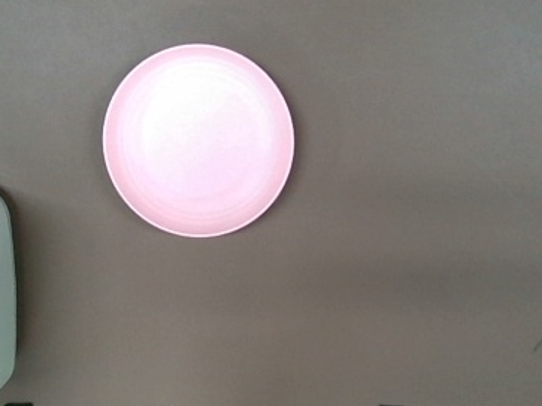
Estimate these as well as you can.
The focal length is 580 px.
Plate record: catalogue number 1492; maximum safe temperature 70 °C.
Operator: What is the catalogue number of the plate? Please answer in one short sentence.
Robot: The catalogue number of the plate is 1492.
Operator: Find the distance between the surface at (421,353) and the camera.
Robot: Depth: 0.676 metres.
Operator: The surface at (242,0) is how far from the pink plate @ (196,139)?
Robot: About 0.150 metres, straight-line.
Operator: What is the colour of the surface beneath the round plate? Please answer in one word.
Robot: Brown
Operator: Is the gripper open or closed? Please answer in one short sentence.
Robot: The state of the gripper cannot be determined clearly, as only small dark shapes are visible at the bottom edge.
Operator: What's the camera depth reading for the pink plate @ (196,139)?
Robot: 0.618 metres.
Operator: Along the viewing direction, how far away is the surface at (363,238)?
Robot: Maybe 0.648 metres.
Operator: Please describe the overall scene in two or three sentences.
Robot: A round pink plate lies on a plain grey-brown surface, with nothing on it. At the left edge, part of a pale grey-green object with rounded corners is visible. Small dark shapes also appear along the bottom edge of the view.
